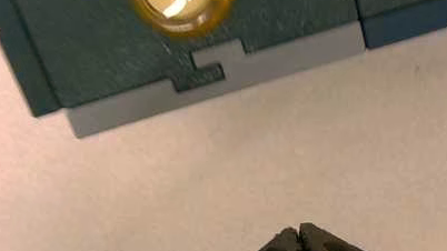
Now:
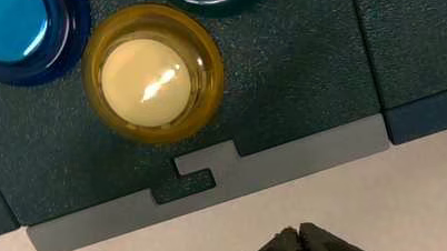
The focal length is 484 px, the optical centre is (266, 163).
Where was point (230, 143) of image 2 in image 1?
[237, 41]
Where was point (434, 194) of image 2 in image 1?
[411, 138]
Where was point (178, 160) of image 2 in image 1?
[195, 54]
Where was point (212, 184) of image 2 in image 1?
[222, 77]
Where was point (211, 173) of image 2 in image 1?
[222, 67]
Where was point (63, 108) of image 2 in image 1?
[107, 5]
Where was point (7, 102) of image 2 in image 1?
out of view
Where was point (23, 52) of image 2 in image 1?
out of view
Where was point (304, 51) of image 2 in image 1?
out of view
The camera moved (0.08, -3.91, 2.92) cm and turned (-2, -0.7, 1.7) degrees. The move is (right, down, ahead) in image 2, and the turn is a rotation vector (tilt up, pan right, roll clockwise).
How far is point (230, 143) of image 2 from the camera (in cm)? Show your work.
Match in image 1: (237, 41)
Lens distortion: small
Without the rotation = (237, 41) rotated by (2, 0.7, -1.7) degrees = (239, 24)
Shift in y = 24 - 143 = -119 px
Pixels from centre = 24 - 163 = -139 px
Depth = (focal length * move down - pixels from centre * move ahead) / shift = (484 * (-3.91) - (-139) * 2.92) / (-119) = (-1892.44 - (-405.88)) / (-119) = -1486.56 / (-119) = 12.5 cm
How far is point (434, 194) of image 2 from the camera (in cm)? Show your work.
Match in image 1: (411, 138)
Lens distortion: small
Without the rotation = (411, 138) rotated by (2, 0.7, -1.7) degrees = (417, 116)
Shift in y = 116 - 194 = -78 px
Pixels from centre = 116 - 163 = -47 px
Depth = (focal length * move down - pixels from centre * move ahead) / shift = (484 * (-3.91) - (-47) * 2.92) / (-78) = (-1892.44 - (-137.24)) / (-78) = -1755.2 / (-78) = 22.5 cm
